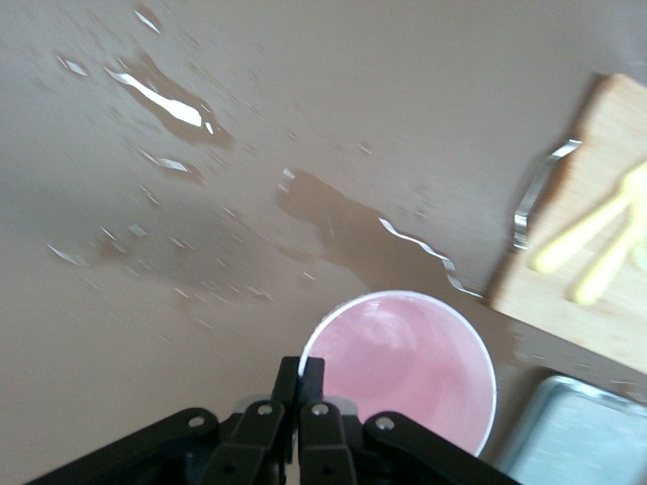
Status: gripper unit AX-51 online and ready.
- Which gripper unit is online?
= AX-51
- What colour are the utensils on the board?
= Pale yellow
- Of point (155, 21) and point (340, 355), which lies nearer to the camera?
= point (340, 355)
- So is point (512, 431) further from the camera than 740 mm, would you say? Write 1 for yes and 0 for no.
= 0
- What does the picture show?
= A black gripper at the rim of a pink container on a wet surface, near a wooden board and a metallic tray.
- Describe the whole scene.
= A black gripper is at the rim of a round pink container with a white edge, on a grey-brown surface with puddles and drops of clear liquid. To the right is a wooden board with a metal handle and pale yellow utensils on it. Part of a silvery tray is visible in the lower right corner.
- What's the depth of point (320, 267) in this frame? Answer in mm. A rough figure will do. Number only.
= 358
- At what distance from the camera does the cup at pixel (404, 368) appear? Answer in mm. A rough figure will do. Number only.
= 193
